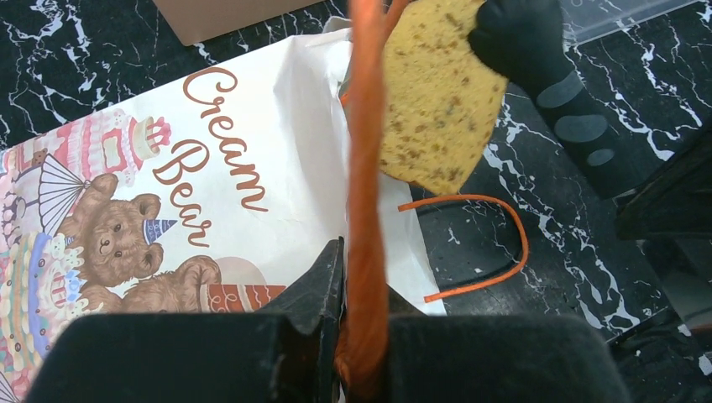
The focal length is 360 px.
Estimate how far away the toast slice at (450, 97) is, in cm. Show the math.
Actual span ≈ 6.5 cm
Endpoints: (387, 95), (503, 99)
Span in pixels = sqrt((503 - 387)^2 + (99 - 95)^2) = 116 px
Depth = focal length * actual span / span in pixels = 360 * 6.5 / 116 = 20.2 cm
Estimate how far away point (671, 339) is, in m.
0.293
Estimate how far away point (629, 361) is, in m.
0.290
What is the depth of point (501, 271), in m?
0.304
